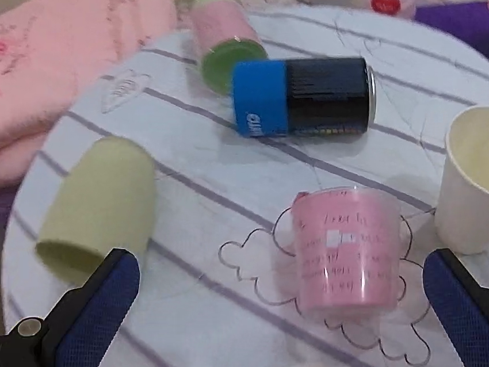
Of two statements, 'the pink cup near (345, 230) is left of the centre' and 'the pink cup near (345, 230) is right of the centre', which is false, the first or the second?
the first
If this photo were mirrored left-to-right, would the white paper cup near (486, 194) then appear to the right of the pink cup near (345, 230)?
no
If you cropped inward from the right edge of this photo, which would be cut off first, the green cup near (102, 210) or the blue can near (294, 95)?
the blue can
If the white paper cup near (486, 194) and the blue can near (294, 95) got mixed up and traded places, where would the white paper cup near (486, 194) sit relative to the blue can near (294, 95) afterward, right or left?
left
If the items were numbered upward starting from the bottom of the picture, which of the blue can near (294, 95) or the white paper cup near (486, 194) gets the smaller number?
the white paper cup
